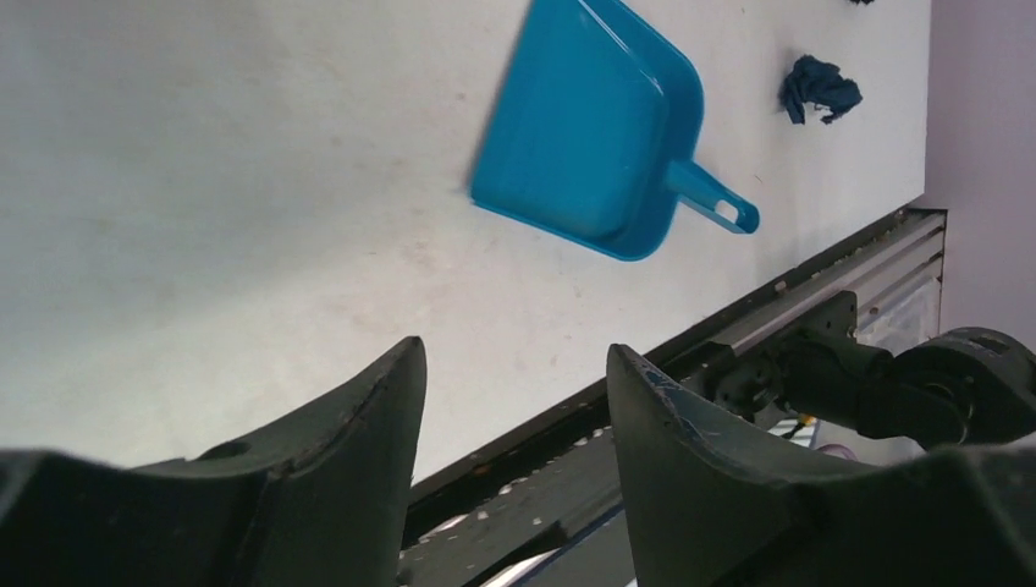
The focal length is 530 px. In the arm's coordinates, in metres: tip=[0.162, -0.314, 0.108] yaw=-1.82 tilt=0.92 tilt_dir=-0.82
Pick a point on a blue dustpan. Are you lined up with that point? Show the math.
Blue dustpan: pixel (588, 171)
Spot straight below the gripper: (385, 309)
Offset right in the image ≈ 0.113 m
Offset up in the image ≈ 0.063 m
Image right, in the arm's axes = (cos(yaw), sin(yaw)) = (cos(-1.82), sin(-1.82)) = (-0.247, -0.969)
Image up, in the arm's axes = (-sin(yaw), cos(yaw)) = (0.969, -0.247)
Move = offset right × image right + offset up × image up = 0.113 × (-0.247, -0.969) + 0.063 × (0.969, -0.247) = (0.033, -0.125) m
Goal = tip + move = (0.162, -0.314) + (0.033, -0.125) = (0.195, -0.439) m
Length of the move = √(0.033² + (-0.125)²) = 0.129 m
Lined up (within 0.02 m)? 0.129 ≥ 0.02, so no
